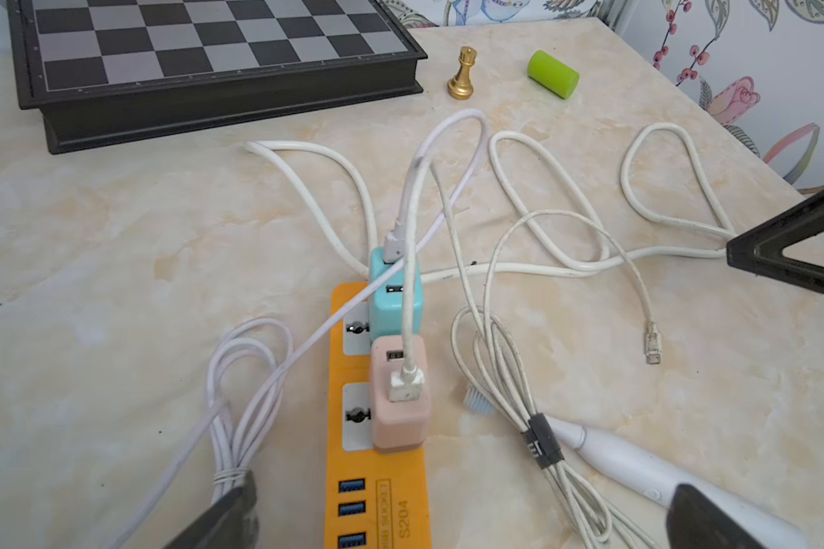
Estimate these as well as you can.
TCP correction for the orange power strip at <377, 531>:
1.6 inches left, then 3.9 inches down
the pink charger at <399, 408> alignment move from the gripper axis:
1.1 inches left, then 1.8 inches down
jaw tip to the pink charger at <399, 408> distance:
3.7 inches
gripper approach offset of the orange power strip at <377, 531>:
2.4 inches
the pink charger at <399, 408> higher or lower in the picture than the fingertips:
higher
